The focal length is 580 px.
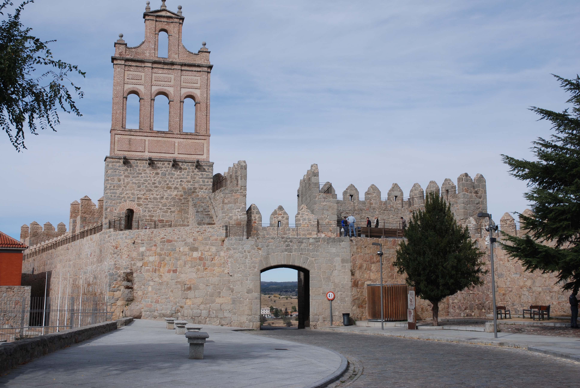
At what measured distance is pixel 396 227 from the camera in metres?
28.4

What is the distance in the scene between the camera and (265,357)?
1055 centimetres

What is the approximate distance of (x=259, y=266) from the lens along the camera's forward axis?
22.1m

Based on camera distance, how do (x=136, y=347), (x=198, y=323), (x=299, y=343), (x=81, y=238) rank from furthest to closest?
(x=81, y=238)
(x=198, y=323)
(x=299, y=343)
(x=136, y=347)

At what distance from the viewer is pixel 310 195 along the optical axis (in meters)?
25.7

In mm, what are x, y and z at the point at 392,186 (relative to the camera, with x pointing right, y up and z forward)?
(5166, 374, 29062)

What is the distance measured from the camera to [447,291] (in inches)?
789

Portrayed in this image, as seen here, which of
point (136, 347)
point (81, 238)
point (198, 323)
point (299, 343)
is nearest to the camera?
point (136, 347)

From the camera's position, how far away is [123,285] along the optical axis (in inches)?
863

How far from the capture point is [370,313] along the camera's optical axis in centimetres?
2208

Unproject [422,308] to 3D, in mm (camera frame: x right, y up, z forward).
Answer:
(5440, -4691, 23656)

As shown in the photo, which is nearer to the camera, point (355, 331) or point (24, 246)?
point (355, 331)

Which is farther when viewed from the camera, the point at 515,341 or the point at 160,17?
the point at 160,17

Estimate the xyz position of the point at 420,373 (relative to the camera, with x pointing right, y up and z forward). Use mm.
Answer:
(2062, -2833, 9102)

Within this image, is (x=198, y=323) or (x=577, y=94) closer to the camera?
(x=577, y=94)

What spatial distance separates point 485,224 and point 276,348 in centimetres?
1425

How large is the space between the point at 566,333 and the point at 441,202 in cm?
655

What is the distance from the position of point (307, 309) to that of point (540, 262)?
457 inches

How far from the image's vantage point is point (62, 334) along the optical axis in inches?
448

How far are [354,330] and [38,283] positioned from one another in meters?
24.0

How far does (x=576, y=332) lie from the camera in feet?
52.6

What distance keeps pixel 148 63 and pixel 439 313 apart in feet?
58.0

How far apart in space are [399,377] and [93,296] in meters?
13.2
